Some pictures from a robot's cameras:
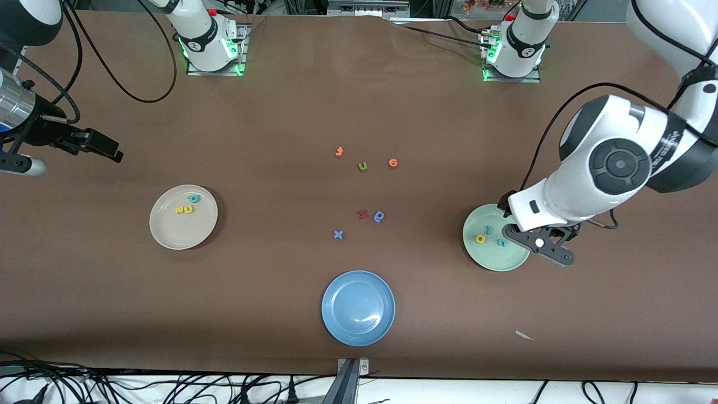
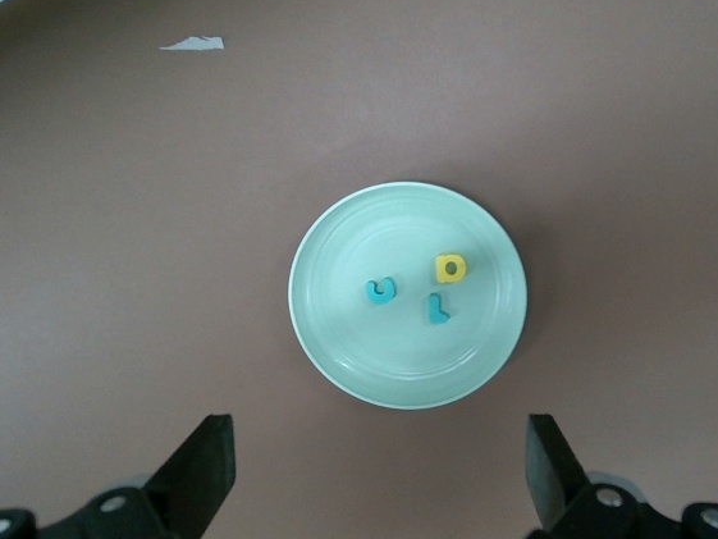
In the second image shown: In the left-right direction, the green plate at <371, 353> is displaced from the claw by 3 centimeters to the left.
